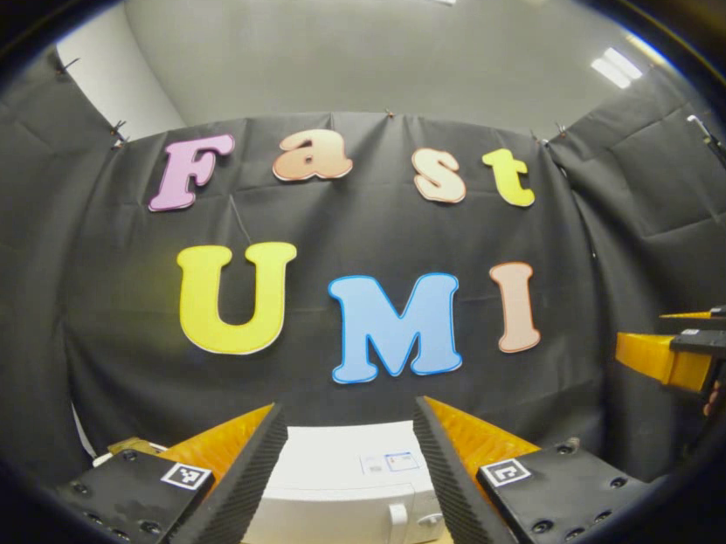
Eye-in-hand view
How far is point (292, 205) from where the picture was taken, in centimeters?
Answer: 77.1 centimetres
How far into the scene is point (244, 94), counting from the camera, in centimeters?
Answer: 162.2 centimetres
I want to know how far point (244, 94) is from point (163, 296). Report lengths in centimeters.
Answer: 198.2 centimetres
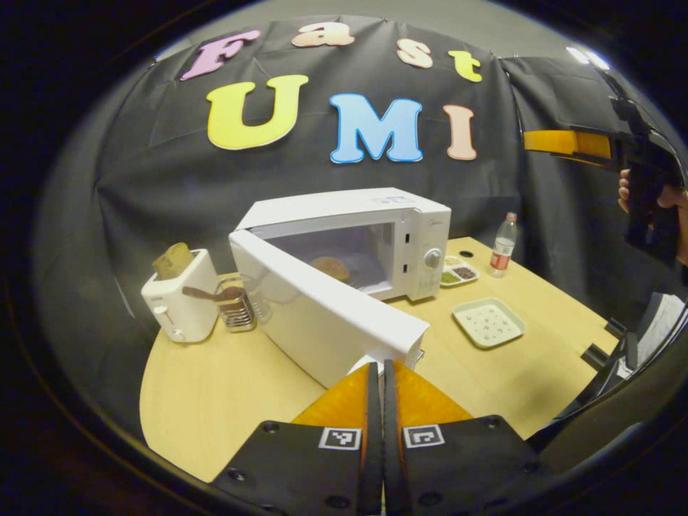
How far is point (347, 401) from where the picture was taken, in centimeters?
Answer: 8.8 centimetres
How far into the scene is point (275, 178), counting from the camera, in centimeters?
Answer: 66.2 centimetres
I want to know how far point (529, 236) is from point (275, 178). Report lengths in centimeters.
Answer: 120.9 centimetres
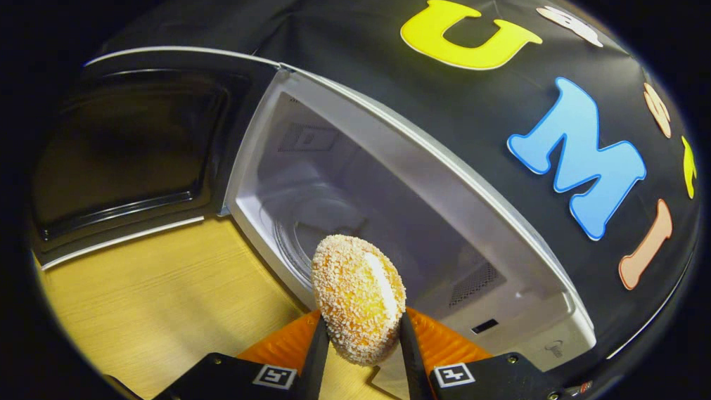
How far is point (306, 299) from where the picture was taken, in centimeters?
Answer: 22.9 centimetres
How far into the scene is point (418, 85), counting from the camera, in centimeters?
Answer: 42.4 centimetres
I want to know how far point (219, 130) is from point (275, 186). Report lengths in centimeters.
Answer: 13.3 centimetres
